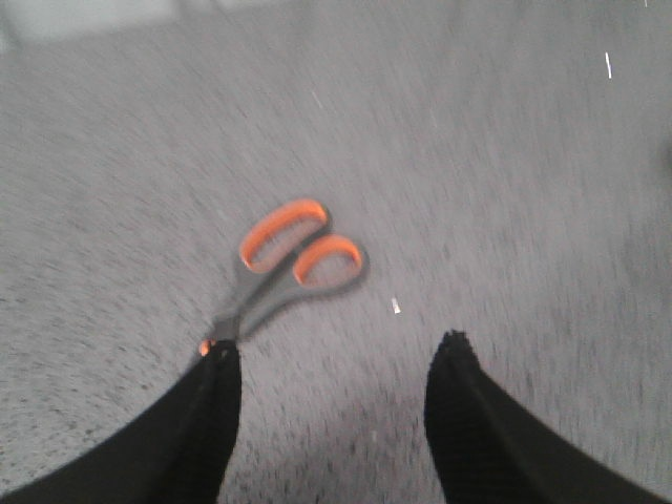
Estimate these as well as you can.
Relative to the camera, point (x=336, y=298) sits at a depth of 31.3 cm.
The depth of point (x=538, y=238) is 34.6 cm.
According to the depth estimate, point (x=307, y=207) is 34.9 cm from the camera.
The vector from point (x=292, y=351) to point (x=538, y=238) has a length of 17.9 cm.
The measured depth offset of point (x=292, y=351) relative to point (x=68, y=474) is 22.5 cm.
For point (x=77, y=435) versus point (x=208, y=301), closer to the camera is point (x=77, y=435).
